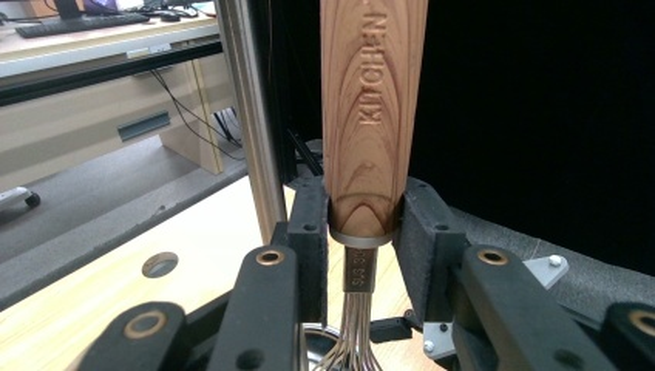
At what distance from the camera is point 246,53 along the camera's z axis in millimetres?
145

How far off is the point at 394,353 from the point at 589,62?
0.864 meters

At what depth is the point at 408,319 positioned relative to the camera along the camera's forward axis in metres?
0.290

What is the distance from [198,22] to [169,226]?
115.7 cm

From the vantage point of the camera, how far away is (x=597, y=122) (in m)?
0.863

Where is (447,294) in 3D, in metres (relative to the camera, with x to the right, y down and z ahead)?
(0.029, 0.026, 0.080)

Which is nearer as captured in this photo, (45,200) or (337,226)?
(337,226)

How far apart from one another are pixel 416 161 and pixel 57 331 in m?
1.163

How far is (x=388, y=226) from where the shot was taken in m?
0.095

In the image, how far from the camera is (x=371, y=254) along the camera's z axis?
0.342 ft

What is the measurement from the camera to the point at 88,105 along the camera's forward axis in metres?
1.203

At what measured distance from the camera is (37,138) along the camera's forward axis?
1.131 meters

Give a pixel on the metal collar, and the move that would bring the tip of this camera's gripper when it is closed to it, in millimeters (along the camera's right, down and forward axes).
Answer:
[360,240], offset (-1, 9, -17)

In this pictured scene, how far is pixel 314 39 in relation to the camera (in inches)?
51.82

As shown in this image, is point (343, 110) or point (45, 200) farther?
point (45, 200)

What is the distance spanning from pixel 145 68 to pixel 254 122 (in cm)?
103.5

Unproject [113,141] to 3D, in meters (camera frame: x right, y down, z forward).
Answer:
(-0.837, -0.170, 1.305)

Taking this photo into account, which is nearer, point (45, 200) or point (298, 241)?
point (298, 241)
